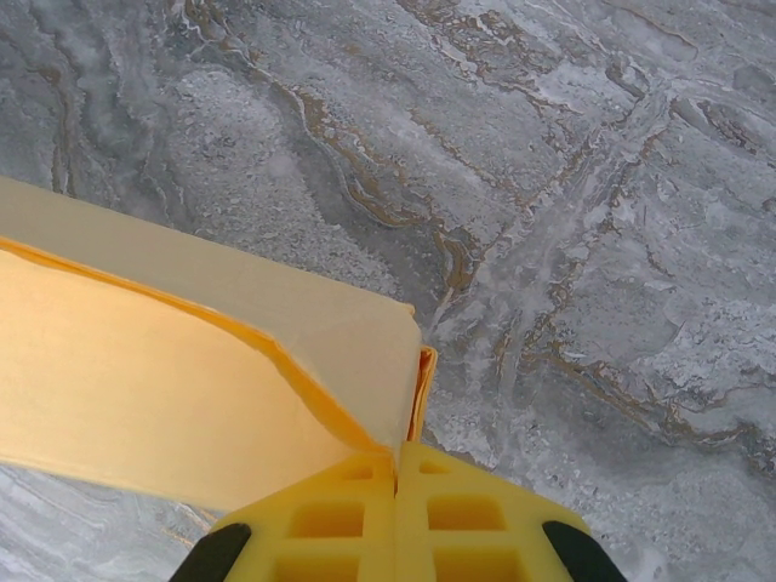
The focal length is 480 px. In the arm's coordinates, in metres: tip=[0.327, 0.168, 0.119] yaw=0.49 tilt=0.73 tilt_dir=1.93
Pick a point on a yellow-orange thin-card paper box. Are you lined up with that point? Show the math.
Yellow-orange thin-card paper box: pixel (178, 366)
Spot straight below the gripper: (364, 450)
Offset right in the image ≈ -0.041 m
Offset up in the image ≈ 0.019 m
Image right, in the arm's axes = (cos(yaw), sin(yaw)) = (cos(0.49), sin(0.49)) = (0.882, 0.471)
Image up, in the arm's axes = (-sin(yaw), cos(yaw)) = (-0.471, 0.882)
Move = offset right × image right + offset up × image up = -0.041 × (0.882, 0.471) + 0.019 × (-0.471, 0.882) = (-0.045, -0.003) m
New position = tip + move = (0.327, 0.168) + (-0.045, -0.003) = (0.282, 0.165) m
Distance to move = √((-0.045)² + (-0.003)²) = 0.045 m
Lined up (within 0.02 m)? 0.045 ≥ 0.02, so no
